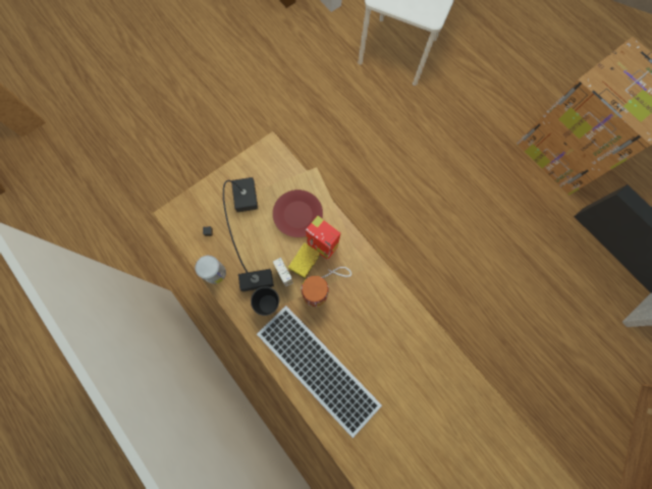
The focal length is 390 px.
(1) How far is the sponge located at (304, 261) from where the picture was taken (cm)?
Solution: 130
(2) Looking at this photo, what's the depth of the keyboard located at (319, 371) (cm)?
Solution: 123
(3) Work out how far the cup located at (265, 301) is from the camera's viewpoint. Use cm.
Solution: 129
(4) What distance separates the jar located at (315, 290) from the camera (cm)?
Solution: 118
